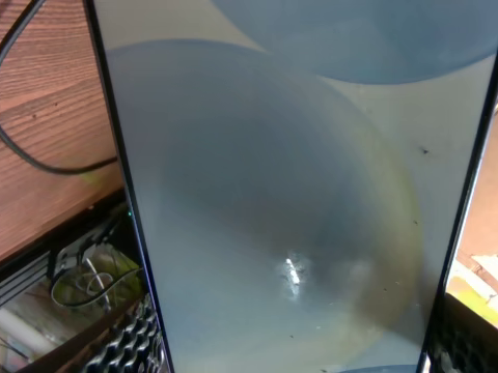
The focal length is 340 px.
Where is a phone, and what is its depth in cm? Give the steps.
Position in the image: (301, 108)
Edges: (126, 186), (472, 186)
Span in the image = 472 - 126 = 346 px
Actual span ≈ 7.4 cm
Distance = focal length × actual span / span in the image = 340 × 7.4 / 346 = 7.3 cm
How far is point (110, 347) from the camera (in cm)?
6.6
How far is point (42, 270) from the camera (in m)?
0.372
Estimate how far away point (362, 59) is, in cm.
6.2
